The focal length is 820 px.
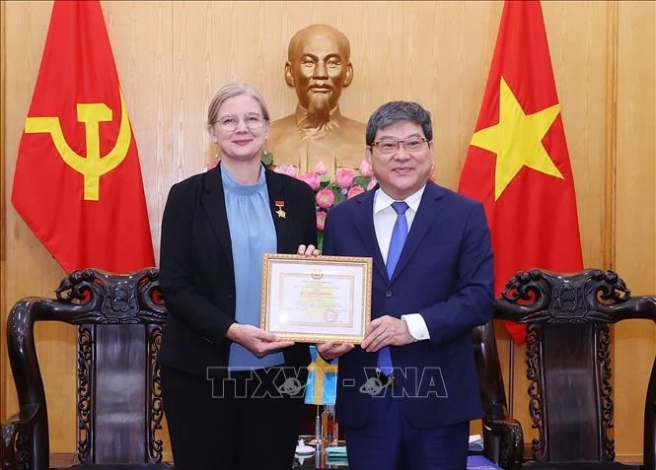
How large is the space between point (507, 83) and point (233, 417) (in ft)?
8.09

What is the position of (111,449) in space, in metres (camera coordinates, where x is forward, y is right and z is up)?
(2.57, -0.68, -0.67)

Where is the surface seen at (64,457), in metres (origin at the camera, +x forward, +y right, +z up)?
(3.93, -1.26, -1.07)

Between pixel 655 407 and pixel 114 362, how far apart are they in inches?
66.2

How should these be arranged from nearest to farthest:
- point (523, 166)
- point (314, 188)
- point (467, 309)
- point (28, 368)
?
point (467, 309) → point (28, 368) → point (314, 188) → point (523, 166)

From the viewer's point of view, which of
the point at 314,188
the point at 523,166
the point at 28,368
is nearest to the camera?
the point at 28,368

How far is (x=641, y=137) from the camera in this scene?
163 inches

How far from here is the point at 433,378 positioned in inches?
78.9

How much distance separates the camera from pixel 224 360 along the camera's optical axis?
212 cm

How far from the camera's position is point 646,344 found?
4160mm

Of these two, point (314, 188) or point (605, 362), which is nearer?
point (605, 362)

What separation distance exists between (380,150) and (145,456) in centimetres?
127

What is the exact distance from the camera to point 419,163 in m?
2.04

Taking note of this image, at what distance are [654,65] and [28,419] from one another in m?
3.36

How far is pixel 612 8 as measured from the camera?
163 inches

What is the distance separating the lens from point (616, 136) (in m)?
4.16

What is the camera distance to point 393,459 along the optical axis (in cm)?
196

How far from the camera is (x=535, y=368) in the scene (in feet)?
8.62

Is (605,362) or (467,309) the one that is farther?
(605,362)

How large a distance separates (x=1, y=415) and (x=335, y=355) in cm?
278

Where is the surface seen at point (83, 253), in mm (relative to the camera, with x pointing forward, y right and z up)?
(3875, -1156, -89)

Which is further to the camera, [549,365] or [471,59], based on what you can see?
[471,59]

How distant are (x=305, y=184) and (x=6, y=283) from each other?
2.43 metres
